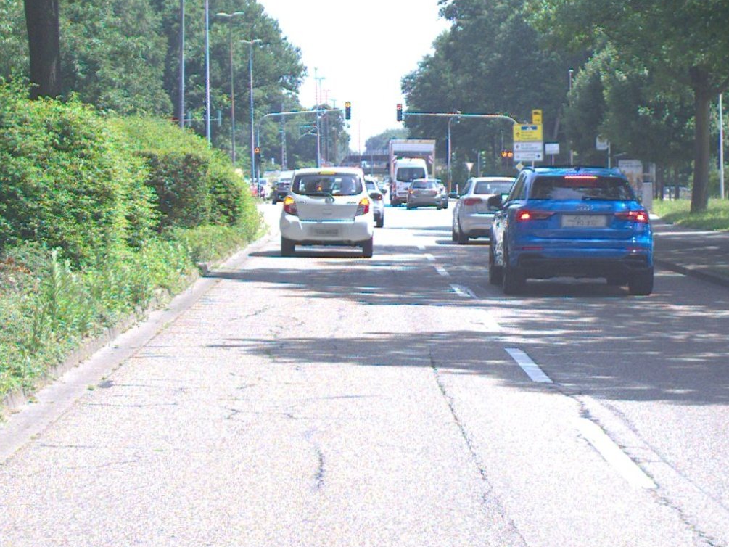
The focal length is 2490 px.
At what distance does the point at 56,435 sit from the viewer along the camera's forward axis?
14049 millimetres

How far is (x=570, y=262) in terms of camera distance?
29619 millimetres

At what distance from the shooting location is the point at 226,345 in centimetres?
2150

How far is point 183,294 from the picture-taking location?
26889mm

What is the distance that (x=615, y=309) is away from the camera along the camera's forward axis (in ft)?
90.6

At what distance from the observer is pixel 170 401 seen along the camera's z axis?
53.8 feet

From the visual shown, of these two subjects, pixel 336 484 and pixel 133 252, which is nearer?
pixel 336 484

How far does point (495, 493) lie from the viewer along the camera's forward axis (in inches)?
466

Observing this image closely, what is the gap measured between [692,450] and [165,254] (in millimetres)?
16693

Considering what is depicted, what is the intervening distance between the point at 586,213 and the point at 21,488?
1838 centimetres

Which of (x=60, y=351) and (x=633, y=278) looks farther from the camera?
(x=633, y=278)

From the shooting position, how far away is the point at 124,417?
15.1m

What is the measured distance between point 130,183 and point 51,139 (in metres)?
1.32

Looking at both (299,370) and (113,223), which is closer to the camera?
(299,370)

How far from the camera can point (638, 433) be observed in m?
15.0

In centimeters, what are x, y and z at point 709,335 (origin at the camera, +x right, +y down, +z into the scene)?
(330, 59, 2384)

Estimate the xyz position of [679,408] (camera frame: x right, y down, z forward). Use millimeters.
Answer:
(2079, 885, 16478)

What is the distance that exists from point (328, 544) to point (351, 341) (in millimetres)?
11717

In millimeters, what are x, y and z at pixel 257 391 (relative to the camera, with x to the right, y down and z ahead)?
(-731, 802, 17047)

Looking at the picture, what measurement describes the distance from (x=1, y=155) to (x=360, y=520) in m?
16.2

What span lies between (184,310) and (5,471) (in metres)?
13.6

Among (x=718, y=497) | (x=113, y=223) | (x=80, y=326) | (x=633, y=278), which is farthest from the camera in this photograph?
(x=633, y=278)

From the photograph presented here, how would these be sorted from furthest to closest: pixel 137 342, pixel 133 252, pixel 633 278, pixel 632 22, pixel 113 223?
pixel 632 22 > pixel 633 278 > pixel 113 223 > pixel 133 252 > pixel 137 342
